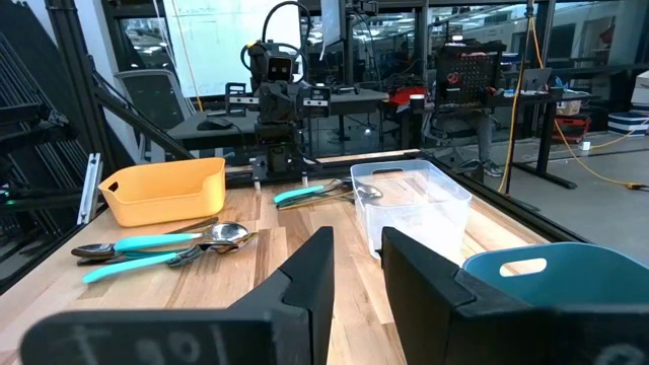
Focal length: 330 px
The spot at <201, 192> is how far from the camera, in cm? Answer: approx. 57.1 cm
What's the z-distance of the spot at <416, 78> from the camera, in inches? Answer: approx. 108.4 in
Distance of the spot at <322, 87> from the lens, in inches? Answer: approx. 23.8 in
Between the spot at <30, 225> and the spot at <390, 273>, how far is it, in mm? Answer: approx. 3135 mm
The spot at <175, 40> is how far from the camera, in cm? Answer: approx. 281.1 cm
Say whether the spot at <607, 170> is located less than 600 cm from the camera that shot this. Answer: yep
